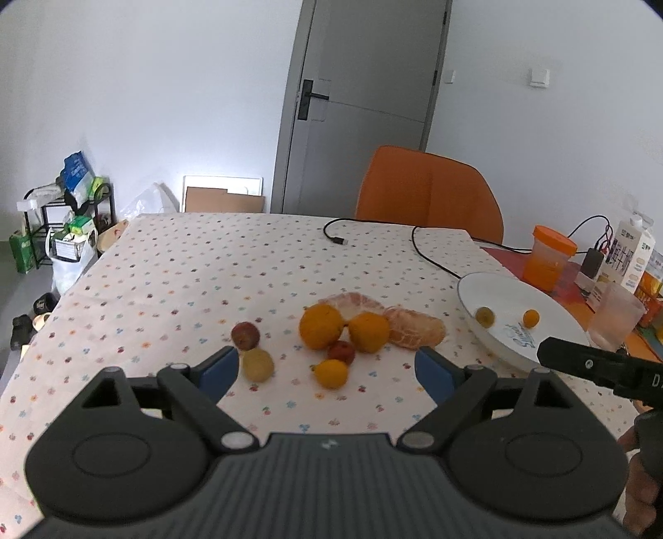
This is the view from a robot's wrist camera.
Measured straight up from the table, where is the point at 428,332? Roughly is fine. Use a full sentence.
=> Measured up from the table, the point at 428,332 is at 2 centimetres.
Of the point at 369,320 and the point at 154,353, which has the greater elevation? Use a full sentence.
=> Of the point at 369,320 and the point at 154,353, the point at 369,320 is higher.
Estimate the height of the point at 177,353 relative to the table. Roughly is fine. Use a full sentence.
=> Relative to the table, the height of the point at 177,353 is 0 centimetres.
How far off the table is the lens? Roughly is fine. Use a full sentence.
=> The lens's height over the table is 20 centimetres.
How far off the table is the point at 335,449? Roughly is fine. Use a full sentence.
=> Relative to the table, the height of the point at 335,449 is 14 centimetres.
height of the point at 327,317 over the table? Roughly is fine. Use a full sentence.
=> The point at 327,317 is 3 centimetres above the table.
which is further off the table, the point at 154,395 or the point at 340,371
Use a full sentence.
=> Of the point at 154,395 and the point at 340,371, the point at 154,395 is higher.
